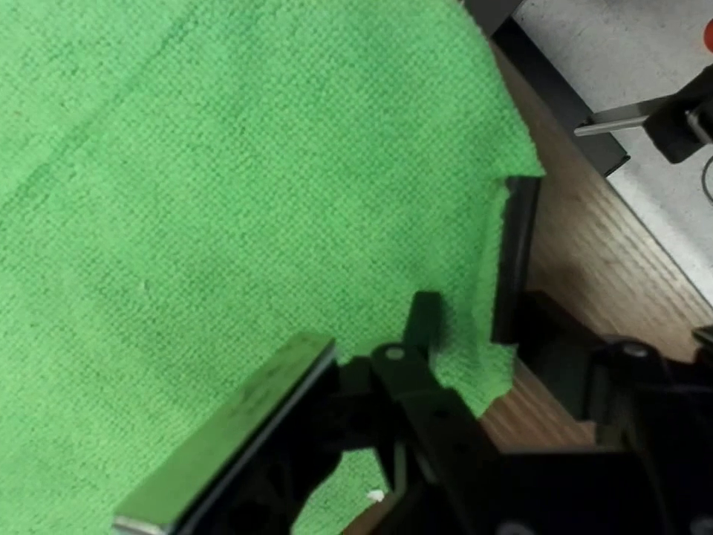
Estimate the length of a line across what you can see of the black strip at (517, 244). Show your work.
Actual size ~ 4.8 cm
Endpoints: (507, 344), (524, 176)
Apparent size = sqrt((524 - 507)**2 + (344 - 176)**2) = 169 px
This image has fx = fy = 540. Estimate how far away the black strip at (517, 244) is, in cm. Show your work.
Depth = focal length * actual size / apparent size = 540 * 4.8 / 169 = 15.3 cm
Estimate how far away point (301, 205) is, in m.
0.156
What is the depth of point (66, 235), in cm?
16.0
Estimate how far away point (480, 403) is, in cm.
9.9
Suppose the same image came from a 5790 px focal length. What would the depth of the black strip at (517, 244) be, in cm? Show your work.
Depth = focal length * actual size / apparent size = 5790 * 4.8 / 169 = 164.4 cm
